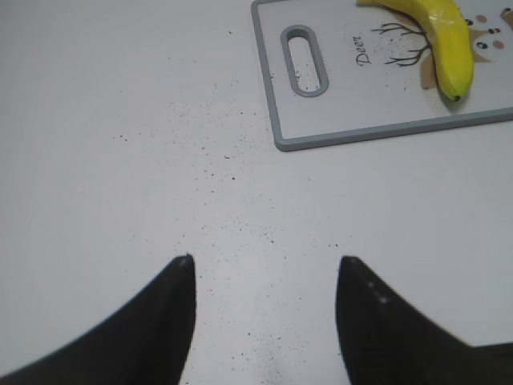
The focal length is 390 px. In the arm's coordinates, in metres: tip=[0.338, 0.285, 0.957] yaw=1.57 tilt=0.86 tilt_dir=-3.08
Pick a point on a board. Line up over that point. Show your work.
Board: pixel (276, 120)
Where the gripper would land: (278, 351)
Offset right in the picture ~ 0.002 m
Offset up in the picture ~ 0.210 m
Picture right, in the arm's axes = (cos(yaw), sin(yaw)) = (cos(1.57), sin(1.57)) = (0.001, 1.000)
Picture up, in the arm's axes = (-sin(yaw), cos(yaw)) = (-1.000, 0.001)
Move = offset right * picture right + offset up * picture up = 0.002 * (0.001, 1.000) + 0.210 * (-1.000, 0.001) = (-0.210, 0.002) m
New position = tip + move = (0.338, 0.285) + (-0.210, 0.002) = (0.128, 0.287) m
Distance to move = sqrt((-0.210)**2 + 0.002**2) = 0.210 m
Lined up before the move (within 0.02 m)? 0.210 >= 0.02, so no
